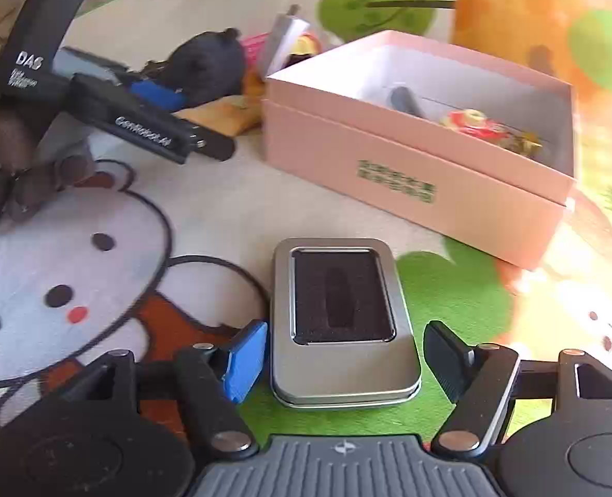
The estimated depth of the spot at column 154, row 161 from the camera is 0.287 m.
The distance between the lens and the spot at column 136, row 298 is 0.193 m.
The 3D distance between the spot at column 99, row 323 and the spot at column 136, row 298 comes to 0.025 m.
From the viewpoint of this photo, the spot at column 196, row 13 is 0.587 m away.
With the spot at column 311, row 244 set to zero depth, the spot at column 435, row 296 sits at 0.027 m.
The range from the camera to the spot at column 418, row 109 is 0.311 m.
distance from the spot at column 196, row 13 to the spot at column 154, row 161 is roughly 0.471 m
